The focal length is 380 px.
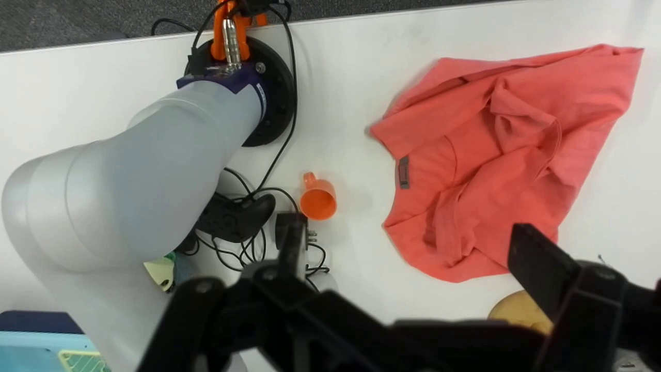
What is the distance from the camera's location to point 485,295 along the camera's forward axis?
2.261ft

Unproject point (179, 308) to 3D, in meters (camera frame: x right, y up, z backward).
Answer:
(-0.040, -0.032, -0.099)

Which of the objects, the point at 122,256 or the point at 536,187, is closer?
the point at 122,256

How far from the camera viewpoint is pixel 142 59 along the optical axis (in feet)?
1.786

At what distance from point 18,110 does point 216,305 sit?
71.0cm

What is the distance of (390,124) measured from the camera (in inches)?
20.97

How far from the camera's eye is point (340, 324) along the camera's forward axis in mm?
87

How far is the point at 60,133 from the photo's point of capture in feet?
2.037

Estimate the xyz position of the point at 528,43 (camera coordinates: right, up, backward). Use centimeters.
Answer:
(24.7, 18.0, -47.7)

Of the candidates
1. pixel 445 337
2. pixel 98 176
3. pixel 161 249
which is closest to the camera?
pixel 445 337

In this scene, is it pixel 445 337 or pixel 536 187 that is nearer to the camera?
pixel 445 337

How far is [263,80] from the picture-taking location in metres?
0.518

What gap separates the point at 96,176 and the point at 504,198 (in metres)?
0.482

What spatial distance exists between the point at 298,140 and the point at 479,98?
0.869 ft

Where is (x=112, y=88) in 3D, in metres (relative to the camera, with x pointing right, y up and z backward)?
(-0.330, 0.149, -0.571)

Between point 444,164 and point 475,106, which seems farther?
point 444,164

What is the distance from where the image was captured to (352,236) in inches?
26.04

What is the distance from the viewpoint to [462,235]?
1.894ft

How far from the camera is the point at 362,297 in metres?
0.729

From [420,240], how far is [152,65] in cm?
49.4

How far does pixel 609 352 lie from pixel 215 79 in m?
0.433

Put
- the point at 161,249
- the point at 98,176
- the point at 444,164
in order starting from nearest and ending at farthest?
the point at 98,176, the point at 161,249, the point at 444,164

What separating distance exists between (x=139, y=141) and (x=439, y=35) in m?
0.384
